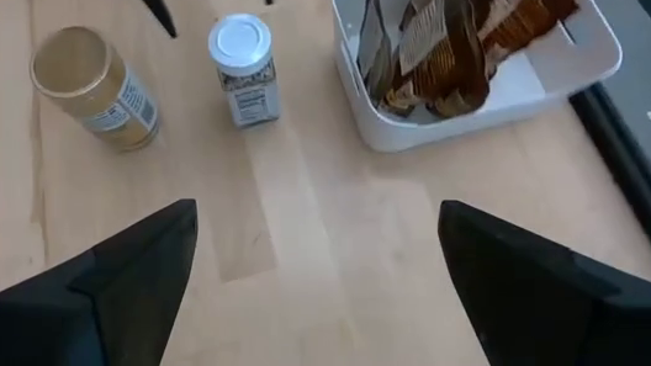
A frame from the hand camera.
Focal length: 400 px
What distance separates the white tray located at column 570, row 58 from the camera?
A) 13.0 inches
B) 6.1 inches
A
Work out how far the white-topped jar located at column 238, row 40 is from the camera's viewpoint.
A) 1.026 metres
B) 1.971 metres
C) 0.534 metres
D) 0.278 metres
D
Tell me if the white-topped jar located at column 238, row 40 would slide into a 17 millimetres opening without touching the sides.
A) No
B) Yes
A
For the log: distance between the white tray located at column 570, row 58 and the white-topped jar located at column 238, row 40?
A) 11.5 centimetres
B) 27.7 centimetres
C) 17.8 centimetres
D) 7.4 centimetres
B
